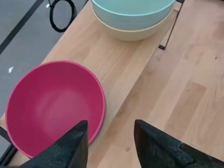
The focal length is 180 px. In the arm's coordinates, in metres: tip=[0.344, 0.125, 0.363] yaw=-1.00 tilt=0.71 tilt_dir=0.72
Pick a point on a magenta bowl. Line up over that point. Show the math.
Magenta bowl: pixel (56, 107)
Going straight down, the gripper lands at: (121, 153)
Offset right in the picture ≈ -0.104 m
Offset up in the picture ≈ 0.067 m
Picture right, in the arm's axes = (cos(yaw), sin(yaw)) = (cos(-1.00), sin(-1.00)) = (0.540, -0.841)
Picture up, in the arm's axes = (-sin(yaw), cos(yaw)) = (0.841, 0.540)
Move = offset right × picture right + offset up × picture up = -0.104 × (0.540, -0.841) + 0.067 × (0.841, 0.540) = (0.000, 0.124) m
Goal = tip + move = (0.344, 0.125) + (0.000, 0.124) = (0.344, 0.249) m
Length of the move = √(0.000² + 0.124²) = 0.124 m
Lined up before the move (within 0.02 m)? 0.124 ≥ 0.02, so no
